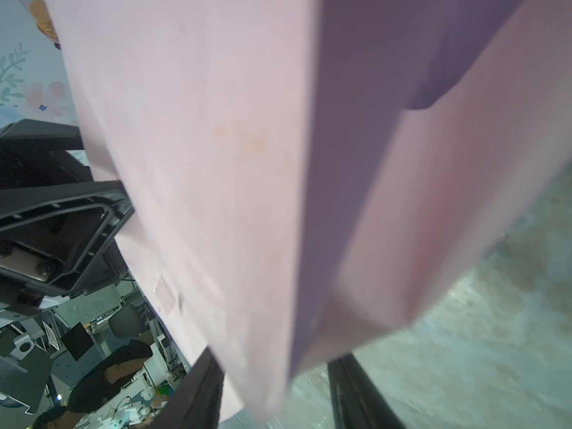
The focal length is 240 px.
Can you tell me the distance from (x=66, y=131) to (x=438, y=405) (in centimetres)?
25.0

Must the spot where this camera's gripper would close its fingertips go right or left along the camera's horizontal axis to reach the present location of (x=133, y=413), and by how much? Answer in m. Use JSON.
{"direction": "left", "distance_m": 0.476}

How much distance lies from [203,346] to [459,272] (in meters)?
0.127

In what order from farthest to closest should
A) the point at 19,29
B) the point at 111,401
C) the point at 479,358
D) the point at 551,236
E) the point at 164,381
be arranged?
the point at 164,381, the point at 111,401, the point at 19,29, the point at 479,358, the point at 551,236

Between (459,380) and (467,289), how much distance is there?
4.9 cm

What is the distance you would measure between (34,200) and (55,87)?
585mm

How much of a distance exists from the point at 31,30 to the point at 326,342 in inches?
27.04

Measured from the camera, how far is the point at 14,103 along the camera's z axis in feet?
1.490

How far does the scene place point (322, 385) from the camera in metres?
0.209

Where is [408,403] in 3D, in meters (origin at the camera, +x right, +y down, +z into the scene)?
(0.072, 0.105, 0.145)

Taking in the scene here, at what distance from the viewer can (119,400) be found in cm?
79.6

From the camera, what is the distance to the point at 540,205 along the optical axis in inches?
2.99

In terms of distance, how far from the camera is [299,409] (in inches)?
10.23

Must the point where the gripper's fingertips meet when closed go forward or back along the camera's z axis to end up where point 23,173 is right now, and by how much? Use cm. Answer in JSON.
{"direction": "forward", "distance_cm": 4.4}

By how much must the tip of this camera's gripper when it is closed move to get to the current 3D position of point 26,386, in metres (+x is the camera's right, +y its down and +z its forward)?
(-0.672, 0.371, 0.505)

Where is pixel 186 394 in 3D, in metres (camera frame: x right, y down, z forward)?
(-0.029, 0.049, 0.069)

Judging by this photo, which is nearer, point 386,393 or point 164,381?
point 386,393

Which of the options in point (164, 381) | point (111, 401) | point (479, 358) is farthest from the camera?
point (164, 381)

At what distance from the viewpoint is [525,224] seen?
8.0 centimetres

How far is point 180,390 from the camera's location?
2.74 inches

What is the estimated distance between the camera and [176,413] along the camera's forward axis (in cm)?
6.3

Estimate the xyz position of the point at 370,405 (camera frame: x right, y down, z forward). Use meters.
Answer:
(0.022, 0.047, 0.064)

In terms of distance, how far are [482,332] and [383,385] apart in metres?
0.080

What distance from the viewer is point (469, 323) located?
103mm

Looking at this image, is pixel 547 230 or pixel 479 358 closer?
pixel 547 230

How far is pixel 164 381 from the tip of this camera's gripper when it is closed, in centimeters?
118.2
